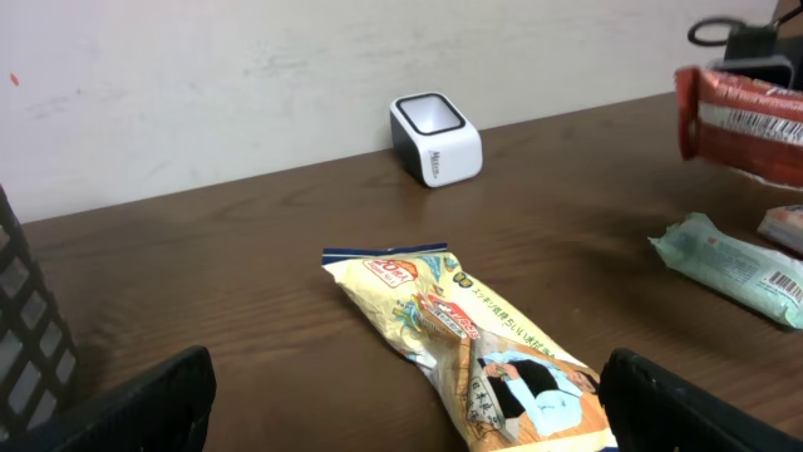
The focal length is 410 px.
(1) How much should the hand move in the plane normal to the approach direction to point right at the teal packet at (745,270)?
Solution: right by 25.8 cm, down by 9.2 cm
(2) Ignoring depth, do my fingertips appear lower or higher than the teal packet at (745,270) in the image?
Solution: lower
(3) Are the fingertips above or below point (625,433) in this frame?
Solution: above
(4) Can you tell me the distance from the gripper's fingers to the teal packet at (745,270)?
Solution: roughly 33.3 cm
